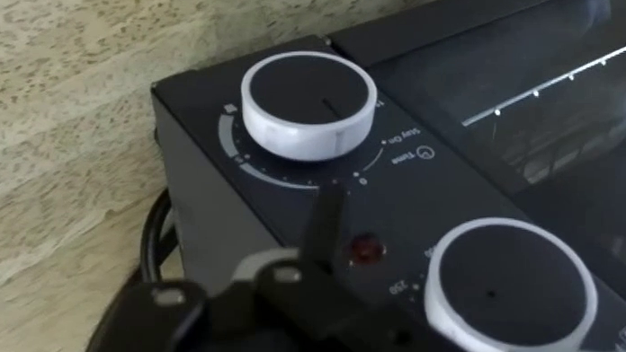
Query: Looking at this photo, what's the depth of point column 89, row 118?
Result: Approx. 24.8 centimeters.
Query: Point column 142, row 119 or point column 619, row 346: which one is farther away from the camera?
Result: Point column 142, row 119.
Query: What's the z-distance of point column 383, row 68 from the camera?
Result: Approx. 24.8 centimeters.
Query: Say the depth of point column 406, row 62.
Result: Approx. 25.2 centimeters.
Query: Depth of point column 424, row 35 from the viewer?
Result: Approx. 26.5 centimeters.
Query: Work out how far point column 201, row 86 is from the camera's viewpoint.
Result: Approx. 23.0 centimeters.
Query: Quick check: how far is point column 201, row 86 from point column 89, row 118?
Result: Approx. 4.6 centimeters.
